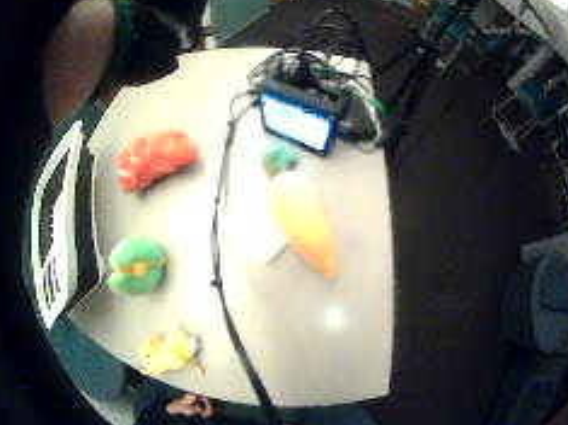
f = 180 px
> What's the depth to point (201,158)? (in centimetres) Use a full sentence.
Looking through the camera, point (201,158) is about 31.0 centimetres away.
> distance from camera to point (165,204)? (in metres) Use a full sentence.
Point (165,204) is at a depth of 0.294 metres.
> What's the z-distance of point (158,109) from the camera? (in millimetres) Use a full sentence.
The depth of point (158,109) is 349 millimetres.
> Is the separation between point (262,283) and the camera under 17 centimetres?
No
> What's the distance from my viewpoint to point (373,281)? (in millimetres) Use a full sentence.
From the viewpoint of this photo, point (373,281) is 265 millimetres away.
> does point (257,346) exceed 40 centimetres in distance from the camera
No
